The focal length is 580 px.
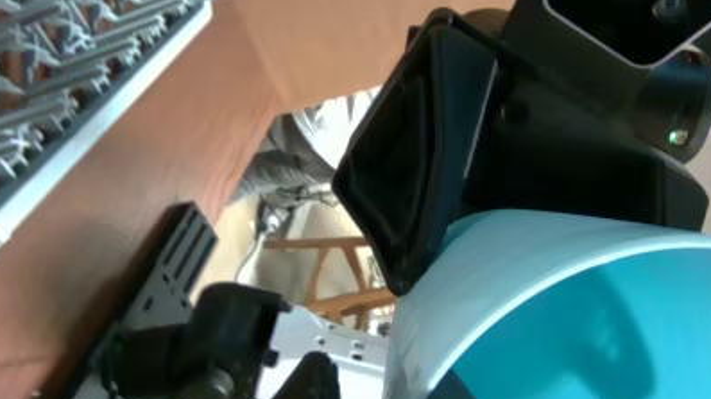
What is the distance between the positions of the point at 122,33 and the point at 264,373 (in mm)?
361

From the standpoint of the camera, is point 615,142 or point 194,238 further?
point 194,238

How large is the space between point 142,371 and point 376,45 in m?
0.588

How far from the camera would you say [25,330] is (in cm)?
45.1

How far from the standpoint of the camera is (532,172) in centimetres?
18.5

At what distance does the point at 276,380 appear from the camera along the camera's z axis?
449 millimetres

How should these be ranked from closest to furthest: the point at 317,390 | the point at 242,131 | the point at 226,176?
the point at 317,390, the point at 226,176, the point at 242,131

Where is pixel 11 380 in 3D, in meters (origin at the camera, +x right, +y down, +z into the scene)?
(-0.252, 0.132, 0.433)

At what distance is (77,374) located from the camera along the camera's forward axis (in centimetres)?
47.5

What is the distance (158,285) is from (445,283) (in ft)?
1.671

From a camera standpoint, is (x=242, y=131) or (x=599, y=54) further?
(x=242, y=131)

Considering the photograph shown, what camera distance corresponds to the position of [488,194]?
191mm

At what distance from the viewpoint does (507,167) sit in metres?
0.187

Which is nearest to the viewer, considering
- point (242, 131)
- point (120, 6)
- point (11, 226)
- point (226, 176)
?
point (11, 226)

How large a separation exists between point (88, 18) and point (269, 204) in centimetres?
224.7

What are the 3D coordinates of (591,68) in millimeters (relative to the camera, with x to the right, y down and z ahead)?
(73, -41, 177)

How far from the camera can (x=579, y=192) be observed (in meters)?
0.185

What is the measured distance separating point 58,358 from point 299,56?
1.888 ft

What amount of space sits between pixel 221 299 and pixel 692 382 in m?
0.380

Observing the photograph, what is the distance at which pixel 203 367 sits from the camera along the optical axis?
427mm

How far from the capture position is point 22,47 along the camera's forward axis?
0.469 metres

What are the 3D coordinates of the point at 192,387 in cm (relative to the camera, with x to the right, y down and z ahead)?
(-11.8, 13.6, 43.1)
